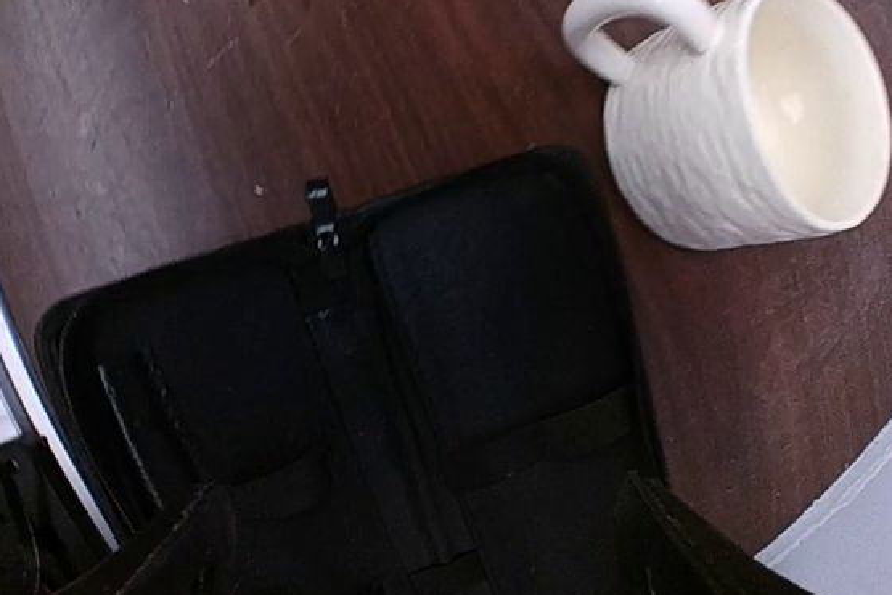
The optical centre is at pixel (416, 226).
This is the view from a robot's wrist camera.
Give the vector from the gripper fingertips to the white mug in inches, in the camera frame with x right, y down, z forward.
(3.9, -3.6, 2.1)
